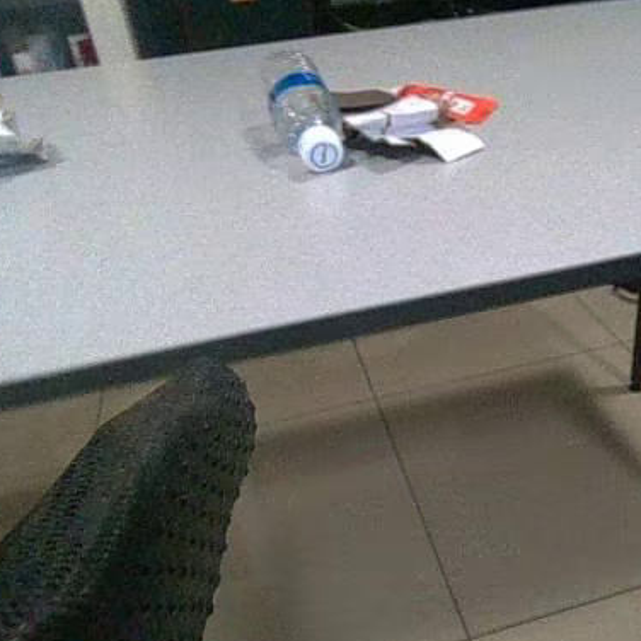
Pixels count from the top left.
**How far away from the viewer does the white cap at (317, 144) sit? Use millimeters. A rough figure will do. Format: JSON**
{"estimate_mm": 496}

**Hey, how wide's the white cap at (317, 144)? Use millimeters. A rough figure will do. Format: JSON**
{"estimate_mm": 32}

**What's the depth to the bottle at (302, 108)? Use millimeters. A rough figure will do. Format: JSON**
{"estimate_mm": 529}

